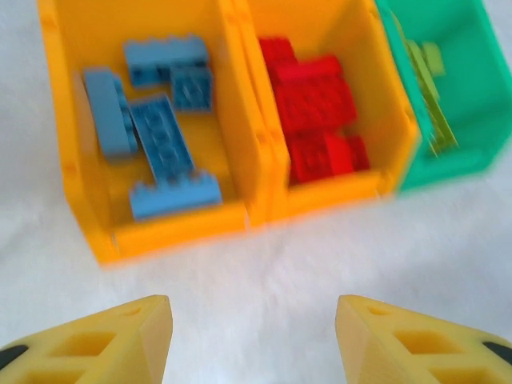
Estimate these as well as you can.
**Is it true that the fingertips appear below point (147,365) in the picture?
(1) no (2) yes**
1

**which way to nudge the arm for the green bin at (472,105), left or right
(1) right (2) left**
1

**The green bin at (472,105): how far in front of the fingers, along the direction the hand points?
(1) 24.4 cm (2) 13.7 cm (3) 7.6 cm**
1

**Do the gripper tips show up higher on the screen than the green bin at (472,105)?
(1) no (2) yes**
1

